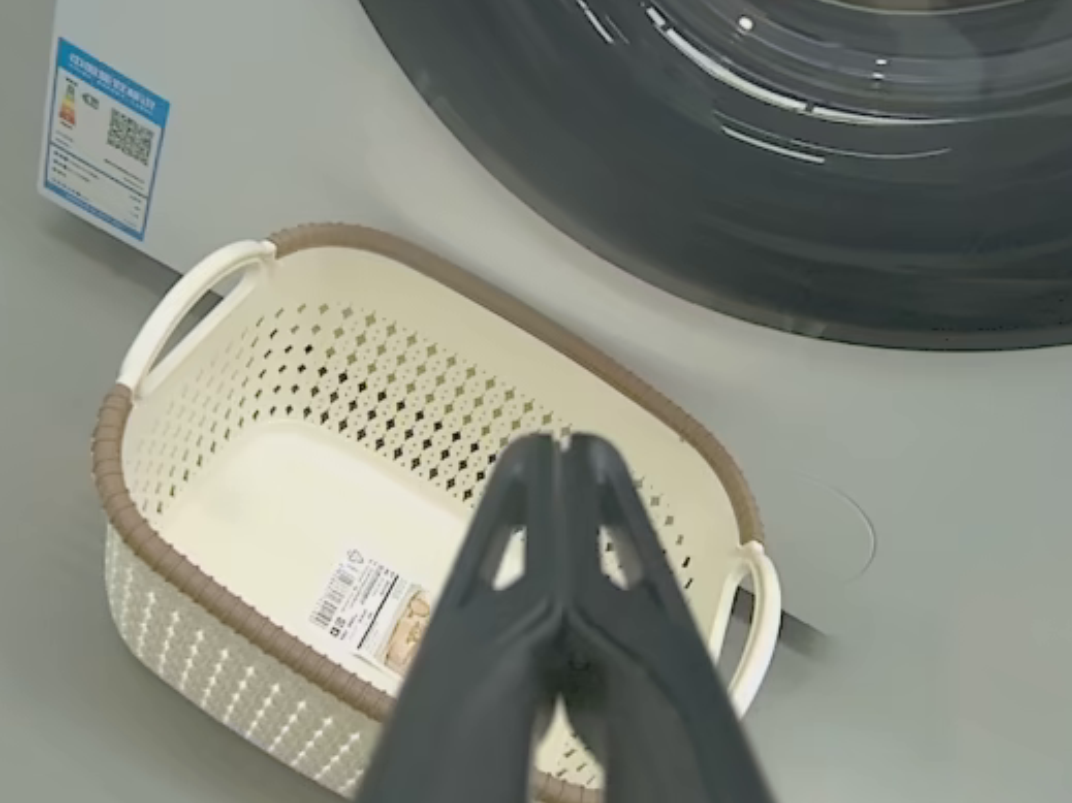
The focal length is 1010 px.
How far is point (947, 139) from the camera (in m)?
0.410
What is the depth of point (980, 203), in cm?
40.1
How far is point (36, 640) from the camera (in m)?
0.467
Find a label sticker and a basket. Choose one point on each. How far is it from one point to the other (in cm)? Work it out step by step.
Label sticker: pixel (108, 118), depth ≈ 54.2 cm
Basket: pixel (300, 442), depth ≈ 58.4 cm
Offset in the image plane ≈ 20.2 cm
Depth offset = 58.4 − 54.2 = 4.2 cm
Distance = √(offset in the image plane² + depth offset²) = √(20.2² + 4.2²) = 20.6 cm
